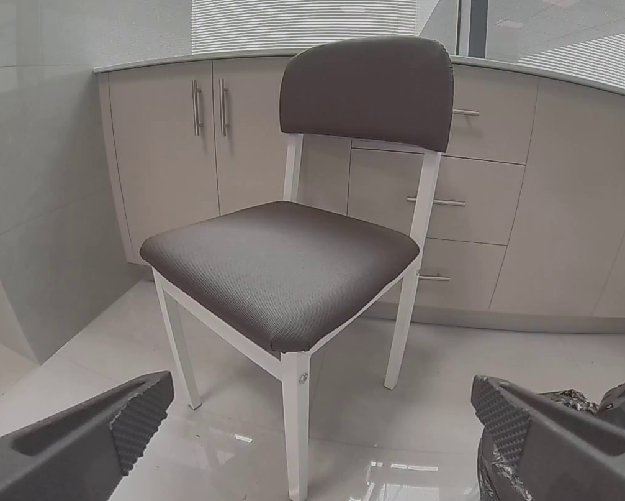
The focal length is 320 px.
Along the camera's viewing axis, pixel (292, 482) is 50.6 cm out.
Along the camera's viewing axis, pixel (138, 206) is 97.9 cm out.
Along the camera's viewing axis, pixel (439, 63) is 46.2 cm out.
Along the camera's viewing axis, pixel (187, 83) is 76.5 cm out.
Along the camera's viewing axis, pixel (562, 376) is 77.0 cm out.
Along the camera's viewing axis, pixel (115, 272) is 104.3 cm out.
